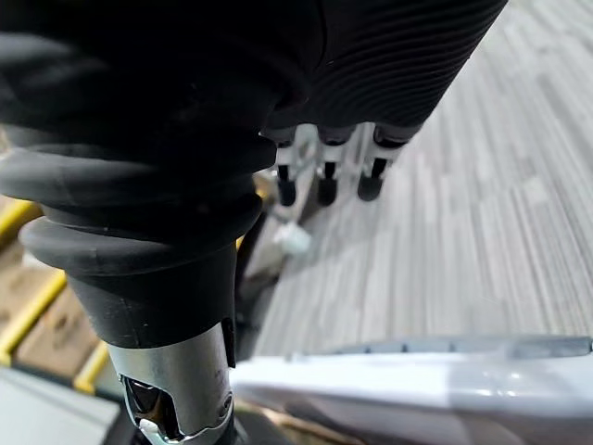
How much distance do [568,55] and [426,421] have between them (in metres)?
1.108

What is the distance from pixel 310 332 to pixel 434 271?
52.8cm

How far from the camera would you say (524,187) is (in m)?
0.671

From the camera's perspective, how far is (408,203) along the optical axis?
3.277 ft

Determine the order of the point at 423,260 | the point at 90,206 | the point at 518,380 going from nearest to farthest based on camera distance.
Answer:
1. the point at 90,206
2. the point at 518,380
3. the point at 423,260

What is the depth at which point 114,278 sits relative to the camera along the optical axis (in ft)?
0.230

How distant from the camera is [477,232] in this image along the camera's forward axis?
2.362 feet

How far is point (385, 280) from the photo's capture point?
2.949 feet

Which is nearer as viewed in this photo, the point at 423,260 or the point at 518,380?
the point at 518,380

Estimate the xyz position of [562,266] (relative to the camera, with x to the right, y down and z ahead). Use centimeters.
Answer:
(52.4, 6.0, 52.6)

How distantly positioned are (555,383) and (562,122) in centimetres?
88.8

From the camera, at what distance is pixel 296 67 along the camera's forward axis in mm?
62

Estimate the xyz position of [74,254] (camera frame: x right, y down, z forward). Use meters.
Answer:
(-0.057, 0.005, 0.074)

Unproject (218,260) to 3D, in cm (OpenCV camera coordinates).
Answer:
(-2.0, 0.7, 7.8)

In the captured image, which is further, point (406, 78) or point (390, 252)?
point (390, 252)

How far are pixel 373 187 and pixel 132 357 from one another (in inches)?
6.85

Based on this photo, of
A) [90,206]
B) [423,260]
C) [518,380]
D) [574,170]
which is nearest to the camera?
[90,206]

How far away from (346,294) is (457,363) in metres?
0.945

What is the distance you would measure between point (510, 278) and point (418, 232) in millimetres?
316

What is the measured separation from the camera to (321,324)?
1.066 meters

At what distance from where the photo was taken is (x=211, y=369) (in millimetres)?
112

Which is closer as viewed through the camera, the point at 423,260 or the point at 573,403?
the point at 573,403

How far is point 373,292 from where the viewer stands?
0.916 m
